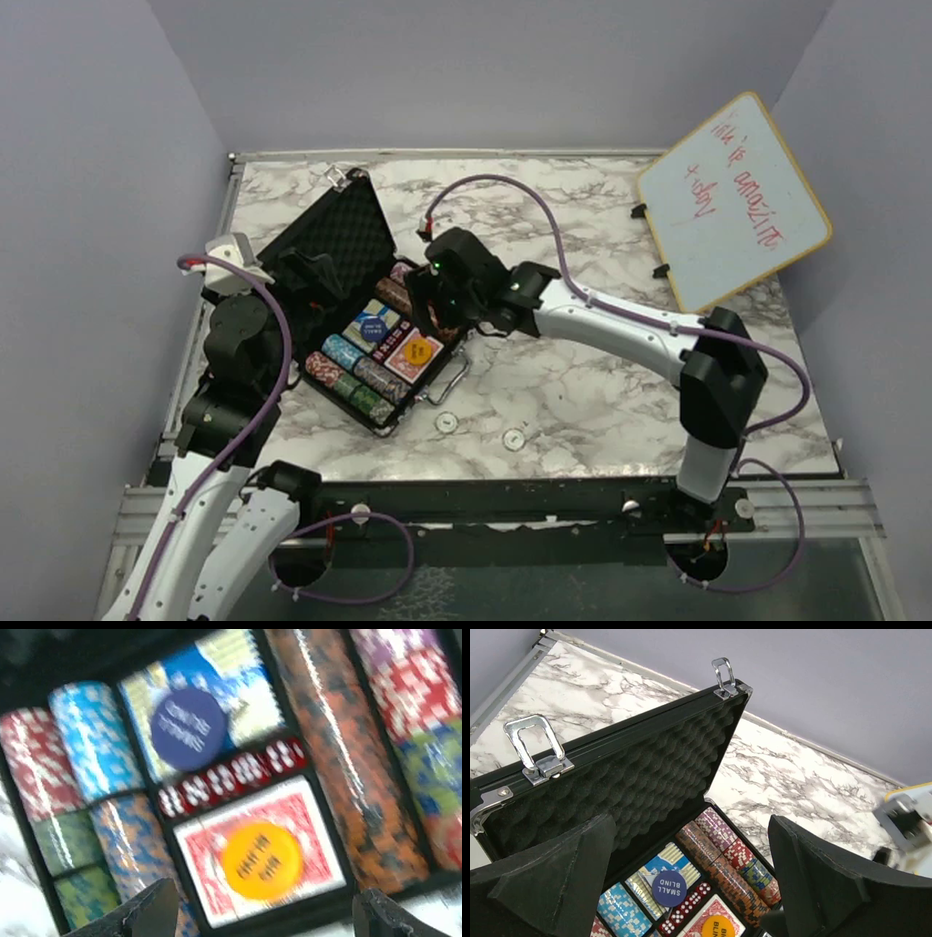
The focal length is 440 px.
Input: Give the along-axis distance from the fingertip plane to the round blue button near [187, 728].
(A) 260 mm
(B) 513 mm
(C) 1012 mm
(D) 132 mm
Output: (D) 132 mm
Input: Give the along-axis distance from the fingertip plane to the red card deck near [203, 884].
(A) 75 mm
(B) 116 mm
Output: (A) 75 mm
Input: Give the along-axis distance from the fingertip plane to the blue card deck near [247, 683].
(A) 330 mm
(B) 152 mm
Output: (B) 152 mm
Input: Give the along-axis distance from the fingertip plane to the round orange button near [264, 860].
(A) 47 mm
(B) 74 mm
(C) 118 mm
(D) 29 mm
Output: (B) 74 mm
